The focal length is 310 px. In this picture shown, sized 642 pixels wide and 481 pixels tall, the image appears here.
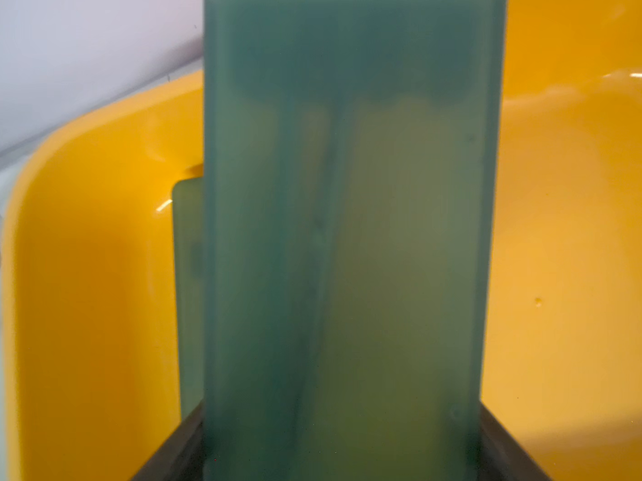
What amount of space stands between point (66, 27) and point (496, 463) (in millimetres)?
276

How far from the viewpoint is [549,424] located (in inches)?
6.06

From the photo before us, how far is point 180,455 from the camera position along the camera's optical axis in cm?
7.3

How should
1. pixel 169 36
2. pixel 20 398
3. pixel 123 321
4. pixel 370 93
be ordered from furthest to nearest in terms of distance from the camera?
pixel 169 36
pixel 123 321
pixel 20 398
pixel 370 93

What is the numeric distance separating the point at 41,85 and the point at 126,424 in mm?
215

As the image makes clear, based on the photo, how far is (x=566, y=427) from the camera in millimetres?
152

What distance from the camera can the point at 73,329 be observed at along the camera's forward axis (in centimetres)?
15.5

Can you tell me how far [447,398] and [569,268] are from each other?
0.135 metres

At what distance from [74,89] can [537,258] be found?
1.047 ft

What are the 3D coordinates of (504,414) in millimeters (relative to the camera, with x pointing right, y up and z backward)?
(97, -85, -159)

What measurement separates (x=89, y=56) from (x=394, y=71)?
0.770ft

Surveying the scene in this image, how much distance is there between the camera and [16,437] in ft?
0.434

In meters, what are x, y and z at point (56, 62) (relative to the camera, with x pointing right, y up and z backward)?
(-0.171, 0.108, -0.203)

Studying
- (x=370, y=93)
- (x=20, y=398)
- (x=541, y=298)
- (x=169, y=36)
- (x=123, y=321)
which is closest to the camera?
(x=370, y=93)

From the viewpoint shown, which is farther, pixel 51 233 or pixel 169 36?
pixel 169 36

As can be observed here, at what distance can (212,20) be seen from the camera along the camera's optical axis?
0.063 m

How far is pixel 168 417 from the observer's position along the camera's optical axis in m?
0.185

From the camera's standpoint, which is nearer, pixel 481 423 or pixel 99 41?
pixel 481 423

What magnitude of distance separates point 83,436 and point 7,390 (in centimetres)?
3.6

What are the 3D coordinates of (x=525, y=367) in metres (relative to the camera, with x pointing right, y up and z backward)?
(0.108, -0.062, -0.158)

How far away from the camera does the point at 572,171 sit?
15.9 cm

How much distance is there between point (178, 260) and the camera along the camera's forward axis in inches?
6.69

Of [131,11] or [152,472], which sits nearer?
[152,472]
